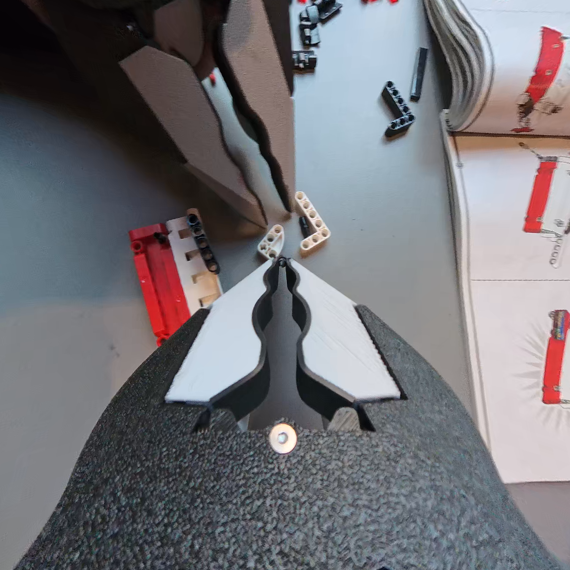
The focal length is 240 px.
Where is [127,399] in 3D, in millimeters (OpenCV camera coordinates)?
(-41, 30, 63)

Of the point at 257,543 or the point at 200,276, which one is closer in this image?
the point at 257,543

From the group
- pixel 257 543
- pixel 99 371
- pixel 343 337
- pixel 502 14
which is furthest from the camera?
pixel 502 14

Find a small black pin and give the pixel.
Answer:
(282,262)

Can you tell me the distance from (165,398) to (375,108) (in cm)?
23.9

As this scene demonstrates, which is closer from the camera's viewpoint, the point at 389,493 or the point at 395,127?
the point at 389,493

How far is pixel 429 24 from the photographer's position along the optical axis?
0.21 meters

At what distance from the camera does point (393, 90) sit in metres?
0.19

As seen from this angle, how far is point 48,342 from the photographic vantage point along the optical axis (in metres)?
0.15

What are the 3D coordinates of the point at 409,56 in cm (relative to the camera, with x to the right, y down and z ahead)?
(10.5, -19.3, 20.2)

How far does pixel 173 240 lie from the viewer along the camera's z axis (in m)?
0.16

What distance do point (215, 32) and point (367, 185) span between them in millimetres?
127

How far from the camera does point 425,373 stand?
2.78 inches

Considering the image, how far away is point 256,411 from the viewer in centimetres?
15.4

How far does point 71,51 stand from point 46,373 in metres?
0.17

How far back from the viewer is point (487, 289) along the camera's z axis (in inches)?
6.82

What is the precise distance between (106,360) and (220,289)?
3.41 inches

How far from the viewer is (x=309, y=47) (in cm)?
19.7
